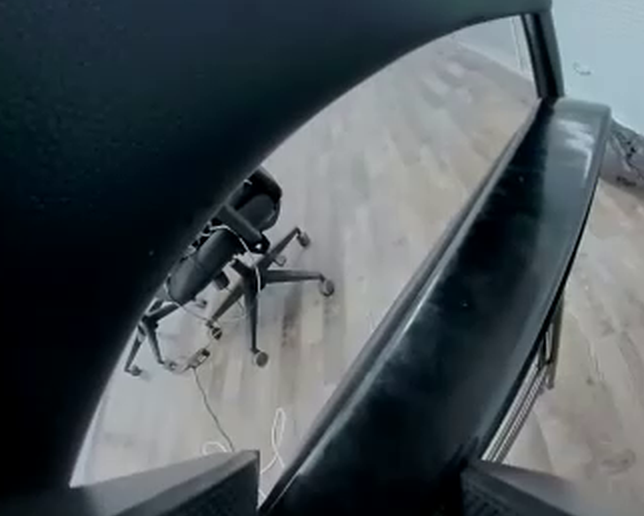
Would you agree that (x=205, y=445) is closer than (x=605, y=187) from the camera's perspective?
No

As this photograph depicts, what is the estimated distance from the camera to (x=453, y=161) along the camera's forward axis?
4.549ft

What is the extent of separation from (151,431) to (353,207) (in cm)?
163.2

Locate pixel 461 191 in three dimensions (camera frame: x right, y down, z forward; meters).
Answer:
(0.596, -0.306, 1.235)

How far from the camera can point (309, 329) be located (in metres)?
1.21

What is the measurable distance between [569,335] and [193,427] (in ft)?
5.00

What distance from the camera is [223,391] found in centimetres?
124.3

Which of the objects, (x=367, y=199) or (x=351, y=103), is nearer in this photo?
(x=367, y=199)

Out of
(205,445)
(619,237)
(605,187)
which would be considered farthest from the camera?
(205,445)

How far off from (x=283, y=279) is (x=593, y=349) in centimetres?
111.7

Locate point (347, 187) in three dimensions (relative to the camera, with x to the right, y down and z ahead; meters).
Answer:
(0.139, -0.409, 1.728)

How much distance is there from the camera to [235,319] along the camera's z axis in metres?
1.51

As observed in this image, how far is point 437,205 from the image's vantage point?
1.26 metres

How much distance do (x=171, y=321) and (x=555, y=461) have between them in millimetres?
2130

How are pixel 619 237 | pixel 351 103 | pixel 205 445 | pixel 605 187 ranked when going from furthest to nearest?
pixel 351 103, pixel 205 445, pixel 605 187, pixel 619 237

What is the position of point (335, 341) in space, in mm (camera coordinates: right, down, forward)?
(46, 311, 1098)

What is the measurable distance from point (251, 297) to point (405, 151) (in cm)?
115.3

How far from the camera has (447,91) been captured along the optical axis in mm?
1891

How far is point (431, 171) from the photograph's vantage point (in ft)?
4.69

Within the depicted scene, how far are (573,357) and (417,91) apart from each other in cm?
213.8

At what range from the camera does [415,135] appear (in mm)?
1713

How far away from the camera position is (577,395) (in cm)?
54.5

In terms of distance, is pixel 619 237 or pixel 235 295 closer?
pixel 619 237
